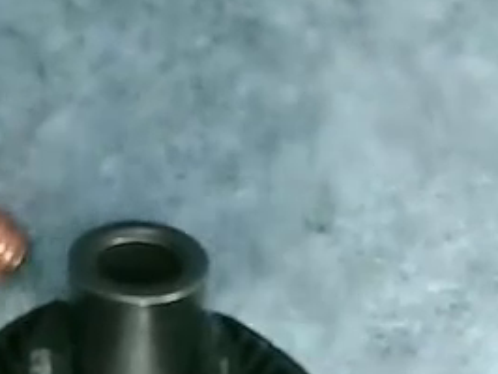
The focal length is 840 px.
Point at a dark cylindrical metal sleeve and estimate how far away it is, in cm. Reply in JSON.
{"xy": [148, 337], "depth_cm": 10.8}
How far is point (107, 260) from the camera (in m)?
0.117
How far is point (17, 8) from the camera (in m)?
0.106
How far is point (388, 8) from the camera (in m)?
0.104
